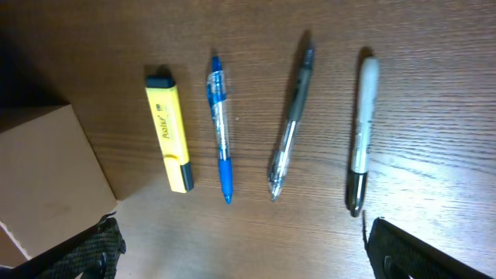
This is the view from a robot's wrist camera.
(1) If we only count the gripper's forward direction, how far is the blue pen located at (x=215, y=86) from the fingertips?
Solution: approximately 12.4 centimetres
(2) Need to align with the blue pen located at (x=215, y=86): what's my horizontal and vertical correction?
Solution: left 2.4 centimetres / up 2.7 centimetres
(3) in gripper-cam coordinates, is the yellow highlighter located at (x=160, y=84) an up move or a down move?
Solution: up
(4) The yellow highlighter located at (x=160, y=84), left of the hand or right of it?
Solution: left
(5) The yellow highlighter located at (x=160, y=84) is how far from the camera?
Solution: approximately 20.4 centimetres
